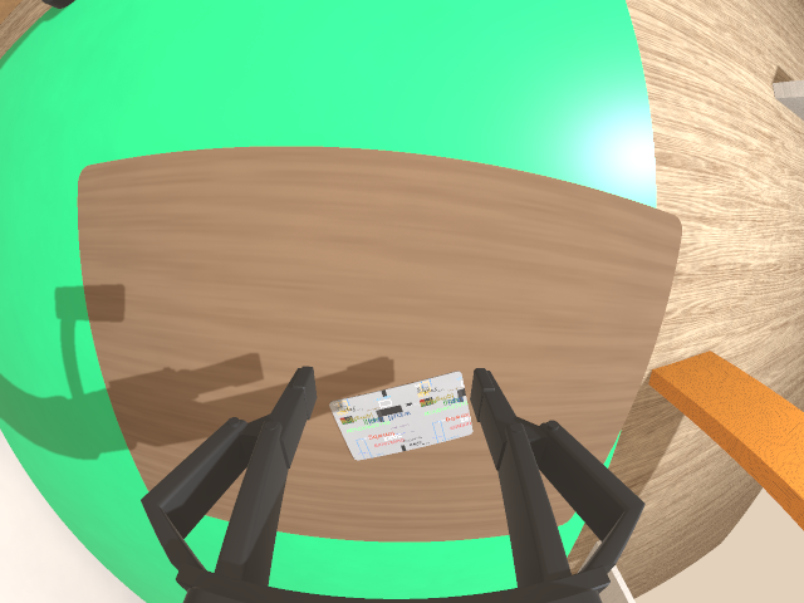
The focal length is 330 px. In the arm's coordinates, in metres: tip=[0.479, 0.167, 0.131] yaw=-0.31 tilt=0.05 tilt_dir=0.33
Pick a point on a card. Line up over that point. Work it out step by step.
Card: pixel (405, 416)
Going straight down, the gripper lands at: (391, 348)
Error right in the picture ≈ 0.009 m
Error up in the picture ≈ -0.048 m
Picture right, in the arm's axes = (cos(yaw), sin(yaw)) = (cos(-0.31), sin(-0.31)) = (0.952, -0.305)
Picture up, in the arm's axes = (-sin(yaw), cos(yaw)) = (0.305, 0.952)
Move = error right × picture right + error up × picture up = 0.009 × (0.952, -0.305) + (-0.048) × (0.305, 0.952) = (-0.006, -0.048) m
New position = tip + move = (0.479, 0.167) + (-0.006, -0.048) = (0.473, 0.119) m
Length of the move = √((-0.006)² + (-0.048)²) = 0.048 m
Lined up before moving (within 0.02 m)? 0.048 ≥ 0.02, so no
